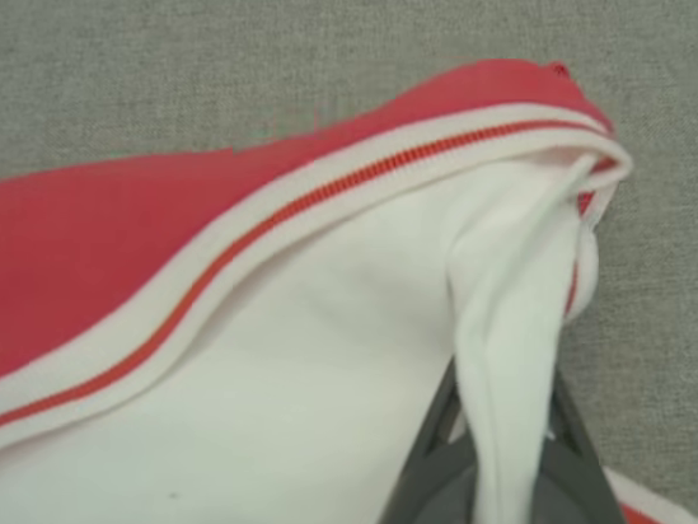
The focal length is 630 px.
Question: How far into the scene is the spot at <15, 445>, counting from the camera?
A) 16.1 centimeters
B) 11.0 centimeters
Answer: A

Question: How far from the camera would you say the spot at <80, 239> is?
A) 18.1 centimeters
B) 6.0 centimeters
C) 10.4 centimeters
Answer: A

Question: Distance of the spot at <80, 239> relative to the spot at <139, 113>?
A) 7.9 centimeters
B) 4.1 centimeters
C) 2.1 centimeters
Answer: B

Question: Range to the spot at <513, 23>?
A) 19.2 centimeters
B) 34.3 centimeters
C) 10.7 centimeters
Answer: A

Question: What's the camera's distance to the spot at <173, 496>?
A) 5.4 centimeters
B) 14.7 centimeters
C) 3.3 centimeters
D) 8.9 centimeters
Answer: B

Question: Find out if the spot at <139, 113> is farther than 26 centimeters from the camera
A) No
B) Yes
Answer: A

